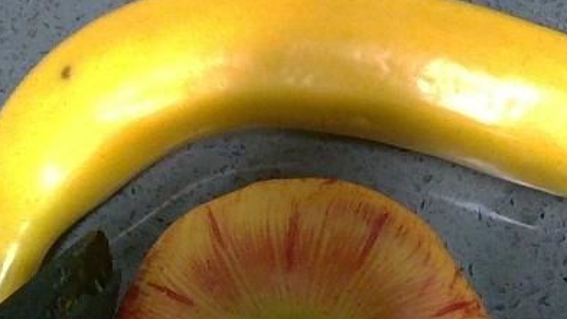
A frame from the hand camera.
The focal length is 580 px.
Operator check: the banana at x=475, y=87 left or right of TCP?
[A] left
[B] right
B
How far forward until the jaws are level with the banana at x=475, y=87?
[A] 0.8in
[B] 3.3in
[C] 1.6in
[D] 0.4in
C
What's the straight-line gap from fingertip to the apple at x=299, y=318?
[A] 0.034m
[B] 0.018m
B
